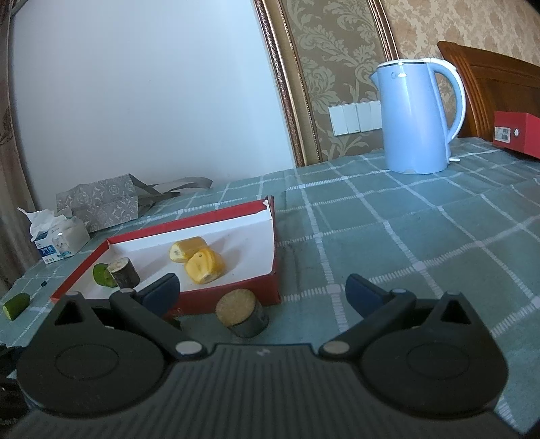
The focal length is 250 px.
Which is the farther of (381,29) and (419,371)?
(381,29)

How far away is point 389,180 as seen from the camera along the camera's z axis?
43.9cm

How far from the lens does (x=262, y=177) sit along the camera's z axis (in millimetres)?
666

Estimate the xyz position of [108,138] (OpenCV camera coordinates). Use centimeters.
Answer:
(-59.3, -29.3, 81.4)

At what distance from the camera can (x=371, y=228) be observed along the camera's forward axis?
0.306 metres

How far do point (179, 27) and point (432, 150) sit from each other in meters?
0.860

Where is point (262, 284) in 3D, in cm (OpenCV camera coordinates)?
(0.0, 6.1, 21.5)

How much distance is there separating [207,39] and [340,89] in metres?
0.471

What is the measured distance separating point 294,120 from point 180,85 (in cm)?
41.2

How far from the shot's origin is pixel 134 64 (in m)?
0.714

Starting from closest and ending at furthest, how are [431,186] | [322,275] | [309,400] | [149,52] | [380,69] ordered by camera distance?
[309,400], [322,275], [431,186], [380,69], [149,52]

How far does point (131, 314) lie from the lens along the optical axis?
70 mm

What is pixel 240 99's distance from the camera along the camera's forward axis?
76.9 centimetres

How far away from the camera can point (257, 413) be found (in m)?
0.036

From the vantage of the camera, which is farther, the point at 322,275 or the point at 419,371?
the point at 322,275

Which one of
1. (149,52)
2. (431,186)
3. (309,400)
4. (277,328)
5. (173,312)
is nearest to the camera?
(309,400)

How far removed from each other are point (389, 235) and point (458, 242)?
9.0 centimetres

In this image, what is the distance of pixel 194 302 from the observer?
222 millimetres

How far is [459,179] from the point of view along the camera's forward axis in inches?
14.11

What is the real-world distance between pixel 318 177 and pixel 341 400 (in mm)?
542

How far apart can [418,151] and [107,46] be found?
3.561 feet

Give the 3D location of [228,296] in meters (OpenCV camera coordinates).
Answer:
(-0.028, 0.069, 0.204)

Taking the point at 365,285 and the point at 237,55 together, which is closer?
the point at 365,285
